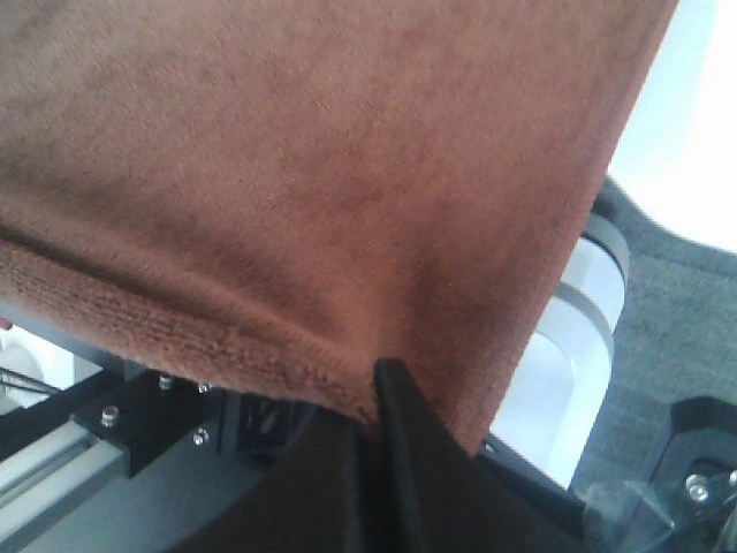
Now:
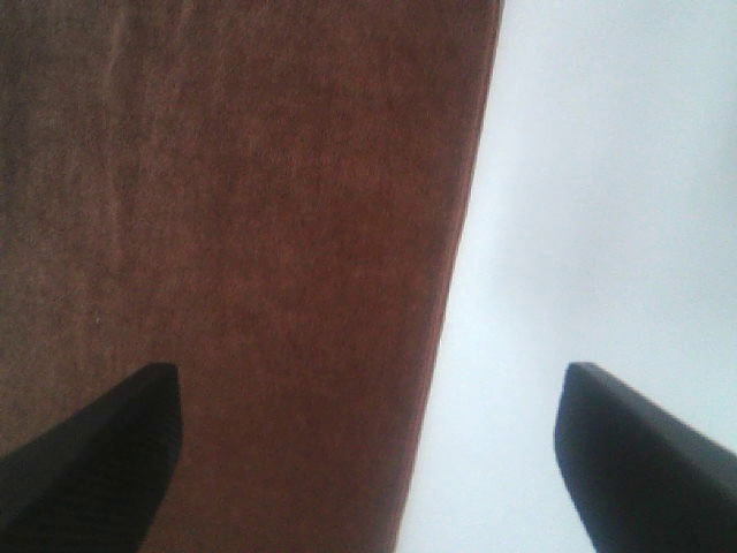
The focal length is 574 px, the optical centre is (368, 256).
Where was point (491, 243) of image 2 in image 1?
out of view
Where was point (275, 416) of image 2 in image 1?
out of view
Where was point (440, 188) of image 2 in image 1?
out of view
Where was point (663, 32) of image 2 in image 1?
out of view
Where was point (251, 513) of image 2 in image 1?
out of view
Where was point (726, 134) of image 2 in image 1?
out of view
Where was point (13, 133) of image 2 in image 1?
out of view
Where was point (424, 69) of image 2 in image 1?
out of view
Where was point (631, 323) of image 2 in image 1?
out of view
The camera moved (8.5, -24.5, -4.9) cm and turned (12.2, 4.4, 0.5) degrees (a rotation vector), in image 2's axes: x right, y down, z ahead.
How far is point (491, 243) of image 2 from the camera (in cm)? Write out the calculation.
Same point in image 1: out of view, so can't triangulate
Depth by eye ≈ 25.0 cm
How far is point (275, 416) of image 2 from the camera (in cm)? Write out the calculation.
Same point in image 1: out of view, so can't triangulate
Depth by eye ≈ 29.9 cm
